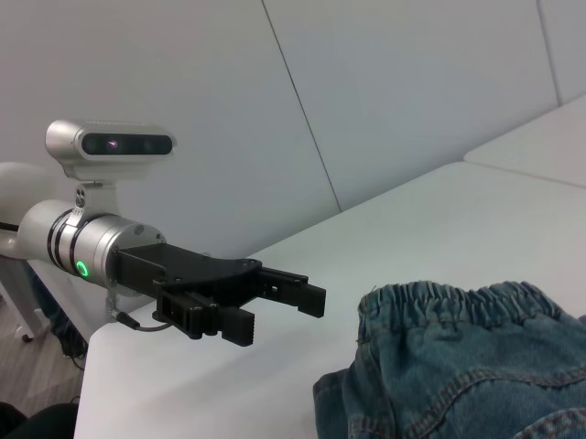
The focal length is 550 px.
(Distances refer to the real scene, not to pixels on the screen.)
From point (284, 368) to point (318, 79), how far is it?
45.3 centimetres

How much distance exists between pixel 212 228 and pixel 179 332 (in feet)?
0.65

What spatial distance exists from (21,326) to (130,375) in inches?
127.20

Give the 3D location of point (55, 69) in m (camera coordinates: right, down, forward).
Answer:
(-0.308, -0.192, 0.708)

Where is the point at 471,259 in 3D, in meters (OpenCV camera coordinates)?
(0.175, 0.039, 0.565)

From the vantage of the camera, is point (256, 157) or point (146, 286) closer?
point (146, 286)

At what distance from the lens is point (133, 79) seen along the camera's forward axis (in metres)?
0.74

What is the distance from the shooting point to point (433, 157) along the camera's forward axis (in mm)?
889

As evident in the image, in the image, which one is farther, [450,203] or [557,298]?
[450,203]

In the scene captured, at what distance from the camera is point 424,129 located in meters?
0.87

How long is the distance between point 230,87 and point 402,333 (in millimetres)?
521

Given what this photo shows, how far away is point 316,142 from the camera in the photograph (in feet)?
2.72

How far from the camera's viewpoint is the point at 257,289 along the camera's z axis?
0.39 m

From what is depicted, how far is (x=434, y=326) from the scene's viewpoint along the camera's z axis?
344mm

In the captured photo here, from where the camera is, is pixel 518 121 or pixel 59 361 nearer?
pixel 518 121

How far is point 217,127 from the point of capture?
0.78 metres

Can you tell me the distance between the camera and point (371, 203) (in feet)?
2.73
